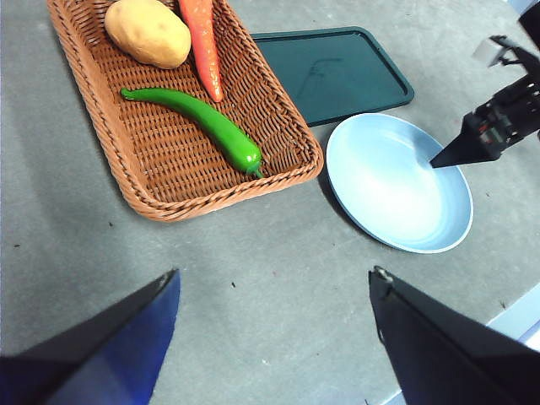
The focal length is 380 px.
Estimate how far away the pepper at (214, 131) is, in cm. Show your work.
Physical size ≈ 14.1 cm
Opposite edges: (146, 88), (261, 161)
Apparent size = √((261 - 146)² + (161 - 88)²) = 136 px
Distance = focal length × physical size / apparent size = 380 × 14.1 / 136 = 39.4 cm
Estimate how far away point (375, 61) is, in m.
0.60
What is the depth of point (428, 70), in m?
0.64
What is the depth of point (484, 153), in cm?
44.4
